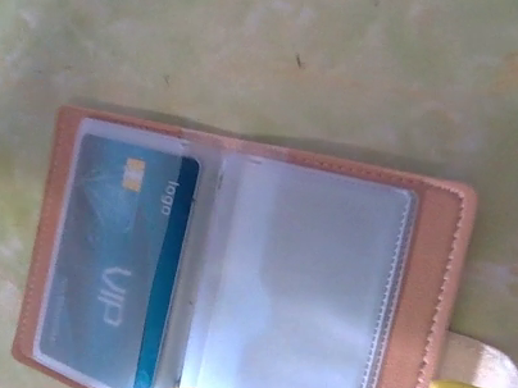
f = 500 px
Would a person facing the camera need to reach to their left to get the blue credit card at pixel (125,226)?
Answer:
No.
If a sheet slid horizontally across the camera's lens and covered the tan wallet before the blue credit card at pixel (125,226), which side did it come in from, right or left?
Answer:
Right.
